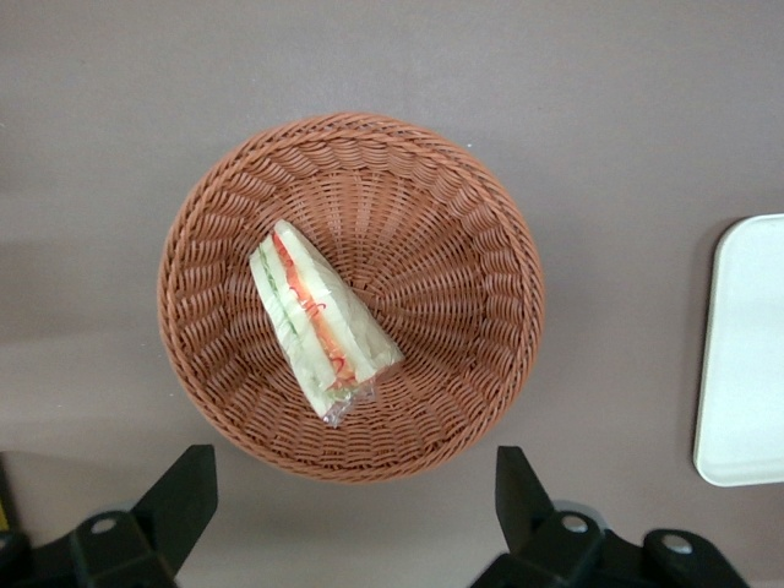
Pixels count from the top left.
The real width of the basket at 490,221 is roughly 29cm.
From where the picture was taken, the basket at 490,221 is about 35cm away.
